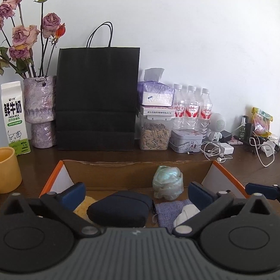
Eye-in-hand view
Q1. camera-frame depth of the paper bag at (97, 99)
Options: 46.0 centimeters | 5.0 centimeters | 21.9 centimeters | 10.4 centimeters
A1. 46.0 centimeters

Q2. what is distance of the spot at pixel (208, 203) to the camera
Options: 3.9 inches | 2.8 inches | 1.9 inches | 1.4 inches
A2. 3.9 inches

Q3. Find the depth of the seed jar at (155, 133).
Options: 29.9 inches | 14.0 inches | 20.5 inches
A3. 20.5 inches

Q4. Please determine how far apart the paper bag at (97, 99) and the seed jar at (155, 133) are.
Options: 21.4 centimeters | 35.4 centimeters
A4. 21.4 centimeters

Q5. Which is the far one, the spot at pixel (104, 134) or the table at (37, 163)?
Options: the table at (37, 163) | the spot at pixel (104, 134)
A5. the spot at pixel (104, 134)

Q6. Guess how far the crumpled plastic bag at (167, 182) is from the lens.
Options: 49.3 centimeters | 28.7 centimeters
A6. 28.7 centimeters

